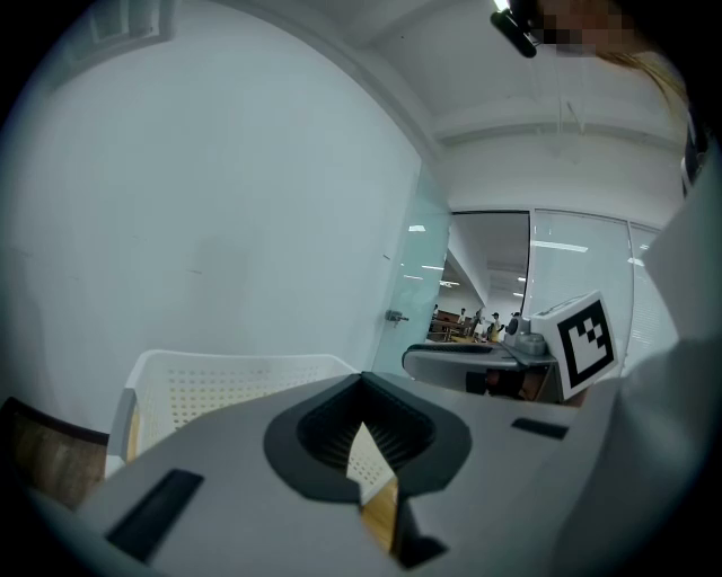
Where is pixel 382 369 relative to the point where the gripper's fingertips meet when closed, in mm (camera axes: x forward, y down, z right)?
(1153, 577, 170)

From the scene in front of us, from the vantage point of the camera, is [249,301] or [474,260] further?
[474,260]

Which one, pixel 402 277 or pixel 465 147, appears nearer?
pixel 402 277

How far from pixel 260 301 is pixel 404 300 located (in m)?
1.02

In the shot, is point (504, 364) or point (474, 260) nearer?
point (504, 364)

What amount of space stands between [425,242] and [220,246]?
1482 millimetres

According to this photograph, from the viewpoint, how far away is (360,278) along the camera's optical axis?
3.616 feet

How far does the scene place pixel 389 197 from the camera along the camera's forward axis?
1154 mm

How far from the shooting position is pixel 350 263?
1.02 meters

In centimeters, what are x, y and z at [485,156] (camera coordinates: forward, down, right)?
(156.6, -172.7, 161.9)

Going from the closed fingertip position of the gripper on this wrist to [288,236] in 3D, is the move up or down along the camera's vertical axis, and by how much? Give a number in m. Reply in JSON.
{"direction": "up", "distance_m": 0.300}

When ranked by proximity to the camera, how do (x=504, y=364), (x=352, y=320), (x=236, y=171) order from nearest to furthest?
1. (x=504, y=364)
2. (x=236, y=171)
3. (x=352, y=320)

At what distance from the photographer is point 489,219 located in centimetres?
197.8

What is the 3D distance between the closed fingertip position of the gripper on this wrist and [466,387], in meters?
0.08

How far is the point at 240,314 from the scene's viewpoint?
647 mm

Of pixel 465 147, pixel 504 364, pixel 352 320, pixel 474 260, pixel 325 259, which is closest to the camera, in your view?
pixel 504 364

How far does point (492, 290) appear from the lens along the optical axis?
4093 millimetres

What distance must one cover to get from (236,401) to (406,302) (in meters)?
1.28

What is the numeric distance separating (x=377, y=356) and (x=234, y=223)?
115.3 centimetres

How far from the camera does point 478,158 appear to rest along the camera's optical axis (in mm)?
1624

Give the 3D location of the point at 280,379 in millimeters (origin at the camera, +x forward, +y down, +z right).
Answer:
(291, 175, -155)

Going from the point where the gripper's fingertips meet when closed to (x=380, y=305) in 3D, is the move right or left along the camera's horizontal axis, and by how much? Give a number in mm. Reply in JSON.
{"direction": "right", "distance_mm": 149}

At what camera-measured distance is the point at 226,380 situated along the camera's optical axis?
0.22 m

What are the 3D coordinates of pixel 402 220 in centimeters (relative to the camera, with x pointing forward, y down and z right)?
(130.5, -56.1, 33.9)

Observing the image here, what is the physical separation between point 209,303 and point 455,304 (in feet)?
15.68

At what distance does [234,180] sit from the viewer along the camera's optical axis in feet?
1.72

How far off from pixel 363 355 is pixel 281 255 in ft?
3.10
